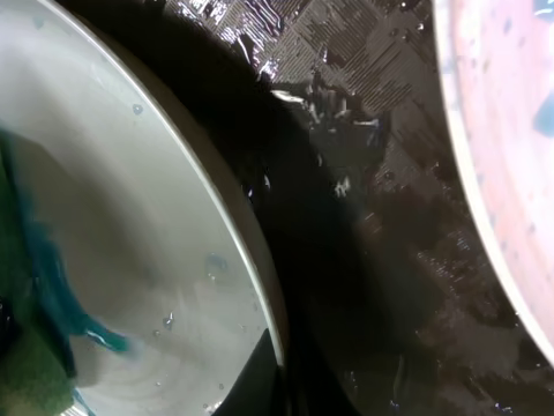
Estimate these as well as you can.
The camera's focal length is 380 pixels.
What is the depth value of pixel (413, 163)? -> ~7.0 centimeters
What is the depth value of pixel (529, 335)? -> ~7.2 centimeters
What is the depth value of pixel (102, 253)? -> ~11.8 centimeters
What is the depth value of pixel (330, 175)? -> ~7.8 centimeters
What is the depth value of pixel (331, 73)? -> ~7.1 centimeters
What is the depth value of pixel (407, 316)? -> ~8.2 centimeters
